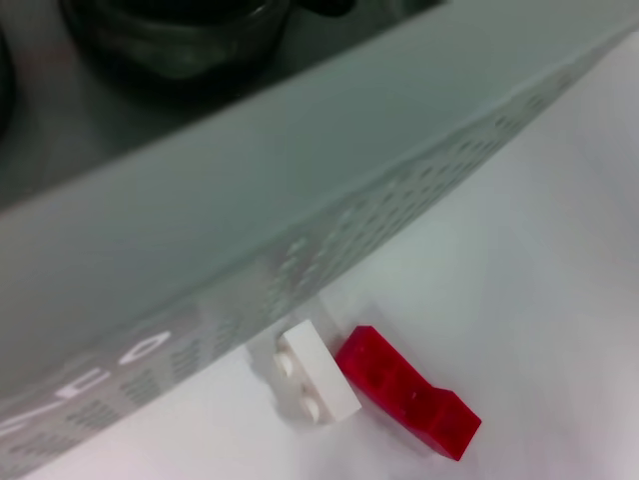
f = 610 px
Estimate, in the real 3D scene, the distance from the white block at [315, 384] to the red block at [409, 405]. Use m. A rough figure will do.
0.03 metres.
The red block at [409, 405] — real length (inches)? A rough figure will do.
2 inches.
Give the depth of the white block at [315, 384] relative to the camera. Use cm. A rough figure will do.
18 centimetres.
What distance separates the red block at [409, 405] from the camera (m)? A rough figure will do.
0.19 metres.
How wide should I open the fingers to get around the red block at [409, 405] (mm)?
16 millimetres.
